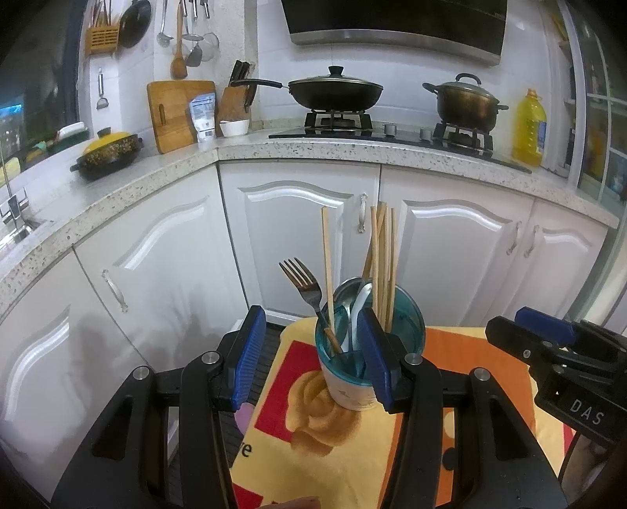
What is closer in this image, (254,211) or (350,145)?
(350,145)

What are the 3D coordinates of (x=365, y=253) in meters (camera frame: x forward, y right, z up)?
(0.663, 0.154, 0.007)

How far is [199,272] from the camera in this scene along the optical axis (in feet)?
2.087

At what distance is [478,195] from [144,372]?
25.69 inches

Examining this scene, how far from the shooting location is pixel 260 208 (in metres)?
0.677

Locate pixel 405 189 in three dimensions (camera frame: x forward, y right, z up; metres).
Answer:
(0.531, 0.228, 0.161)

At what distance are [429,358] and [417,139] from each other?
0.540 meters

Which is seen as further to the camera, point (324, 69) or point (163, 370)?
point (324, 69)

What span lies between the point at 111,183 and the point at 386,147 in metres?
0.630

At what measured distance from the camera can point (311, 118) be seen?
763 millimetres

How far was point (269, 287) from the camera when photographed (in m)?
0.861

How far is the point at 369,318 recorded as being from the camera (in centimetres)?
10.6

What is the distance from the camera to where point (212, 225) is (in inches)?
26.19

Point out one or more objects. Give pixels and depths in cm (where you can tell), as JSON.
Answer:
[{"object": "cutting board", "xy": [176, 114], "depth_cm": 67.2}, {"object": "metal fork", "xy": [302, 282]}, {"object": "white flowered cup", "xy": [345, 388], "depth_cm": 22.2}, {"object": "yellow-lidded casserole", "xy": [110, 153]}, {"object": "white spoon", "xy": [361, 302]}, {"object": "wok", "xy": [335, 92], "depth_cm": 60.2}]

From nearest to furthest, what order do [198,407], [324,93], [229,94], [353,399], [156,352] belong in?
[198,407]
[353,399]
[156,352]
[324,93]
[229,94]

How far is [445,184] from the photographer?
489 millimetres

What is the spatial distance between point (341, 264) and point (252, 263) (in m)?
0.306

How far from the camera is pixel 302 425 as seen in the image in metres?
0.260
